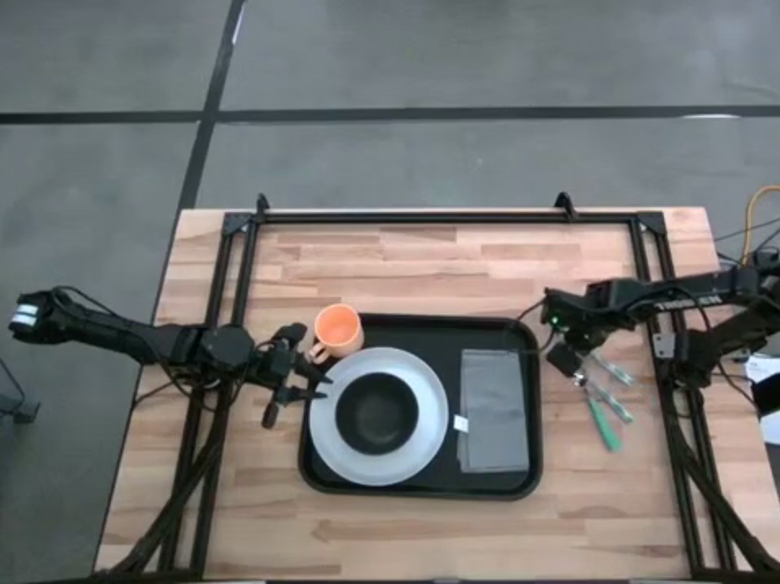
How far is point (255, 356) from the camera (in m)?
0.888
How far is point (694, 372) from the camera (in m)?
0.904
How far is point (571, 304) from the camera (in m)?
0.873
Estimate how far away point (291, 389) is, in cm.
89.3
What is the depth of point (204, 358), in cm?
83.8
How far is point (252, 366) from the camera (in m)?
0.880
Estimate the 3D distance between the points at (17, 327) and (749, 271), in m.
1.091
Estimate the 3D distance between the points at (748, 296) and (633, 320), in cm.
16.8
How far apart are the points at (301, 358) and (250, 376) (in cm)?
9.0
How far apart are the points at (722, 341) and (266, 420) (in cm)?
74.6
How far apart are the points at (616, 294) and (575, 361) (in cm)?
19.5
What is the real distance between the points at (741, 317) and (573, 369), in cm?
29.0
